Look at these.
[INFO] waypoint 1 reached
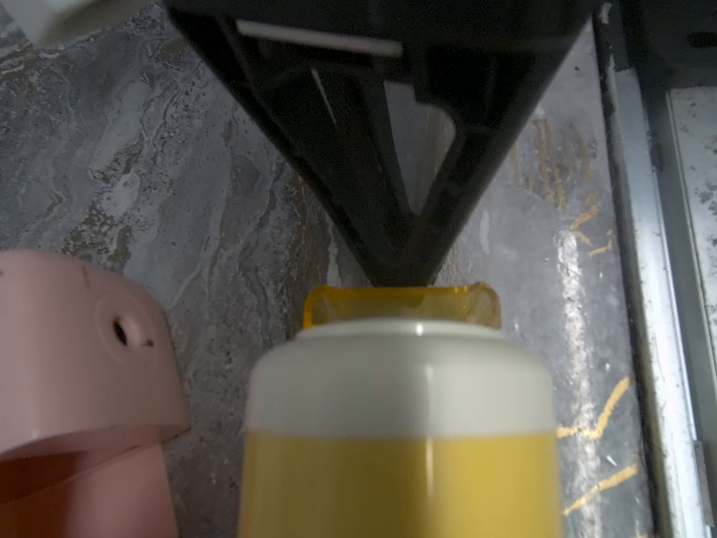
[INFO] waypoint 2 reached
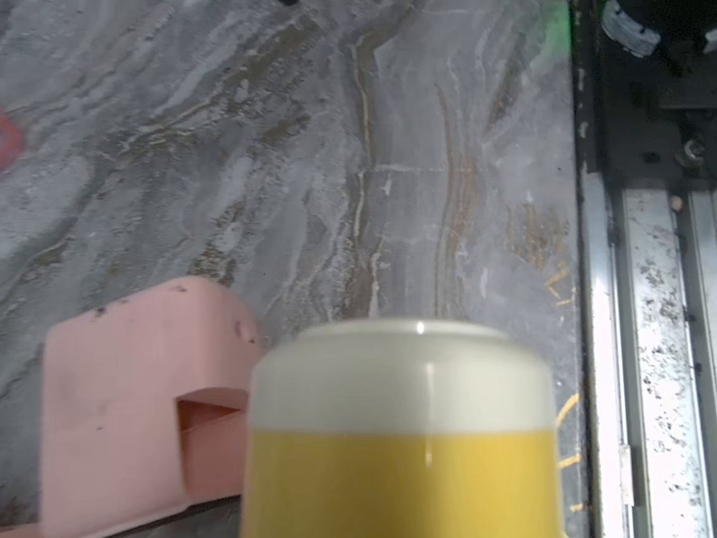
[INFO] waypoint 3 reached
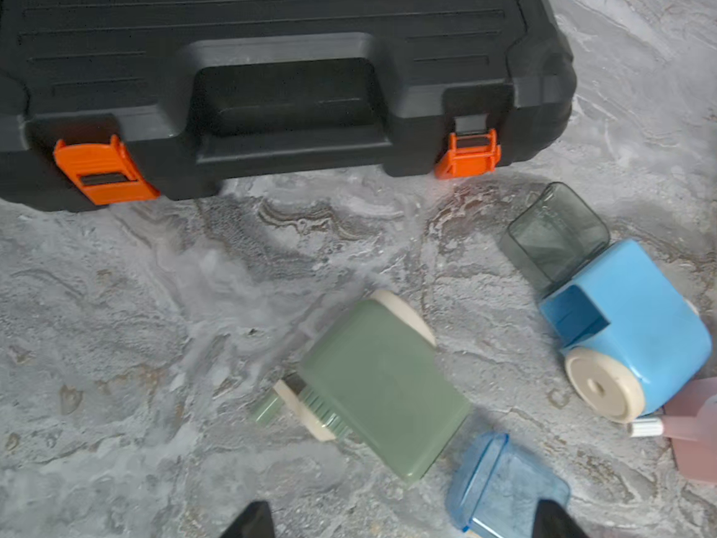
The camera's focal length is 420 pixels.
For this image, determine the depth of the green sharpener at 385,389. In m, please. Approx. 0.208 meters.
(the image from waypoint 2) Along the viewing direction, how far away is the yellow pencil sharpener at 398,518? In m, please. Approx. 0.048 meters.
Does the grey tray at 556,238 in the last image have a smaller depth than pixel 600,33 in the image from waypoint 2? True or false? False.
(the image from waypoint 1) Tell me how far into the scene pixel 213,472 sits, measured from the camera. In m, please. Approx. 0.127 meters.
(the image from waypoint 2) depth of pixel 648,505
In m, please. Approx. 0.144 meters.
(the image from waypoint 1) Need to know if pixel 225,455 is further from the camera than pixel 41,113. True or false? False.
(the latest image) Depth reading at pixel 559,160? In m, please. Approx. 0.320 meters.
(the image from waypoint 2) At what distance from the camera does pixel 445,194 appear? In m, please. Approx. 0.207 meters.
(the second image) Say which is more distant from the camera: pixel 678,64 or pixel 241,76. Pixel 241,76.
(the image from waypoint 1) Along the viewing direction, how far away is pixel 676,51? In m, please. Approx. 0.129 meters.
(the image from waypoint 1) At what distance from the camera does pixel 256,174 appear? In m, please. Approx. 0.153 meters.
